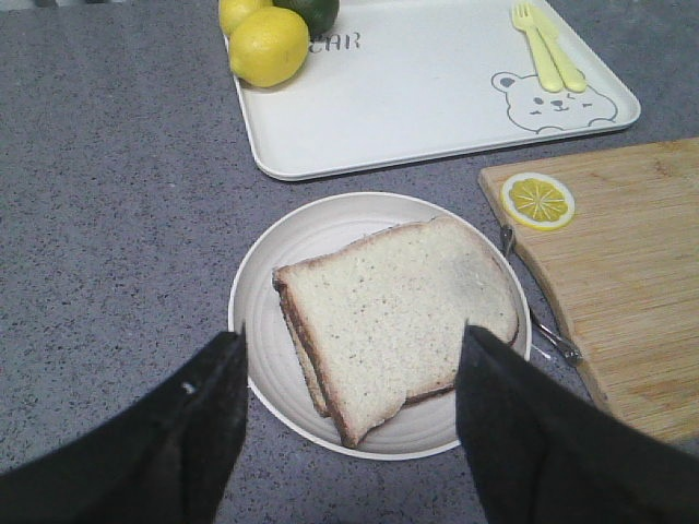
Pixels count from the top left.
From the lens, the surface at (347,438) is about 30.2 cm away.
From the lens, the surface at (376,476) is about 31.6 cm away.
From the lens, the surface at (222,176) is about 45.1 cm away.
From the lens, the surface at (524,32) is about 59.5 cm away.
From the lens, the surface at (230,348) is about 10.2 cm away.
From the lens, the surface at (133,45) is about 55.5 cm away.
